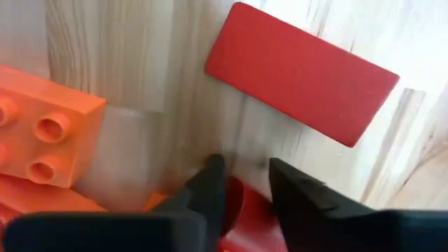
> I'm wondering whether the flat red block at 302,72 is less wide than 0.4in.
No
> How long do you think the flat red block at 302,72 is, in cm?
About 6cm
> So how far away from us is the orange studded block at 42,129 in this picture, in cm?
About 7cm
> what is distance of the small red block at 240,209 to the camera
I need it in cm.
About 9cm
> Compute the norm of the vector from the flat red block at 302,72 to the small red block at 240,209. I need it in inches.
About 2in
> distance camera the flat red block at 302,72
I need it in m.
About 0.08m
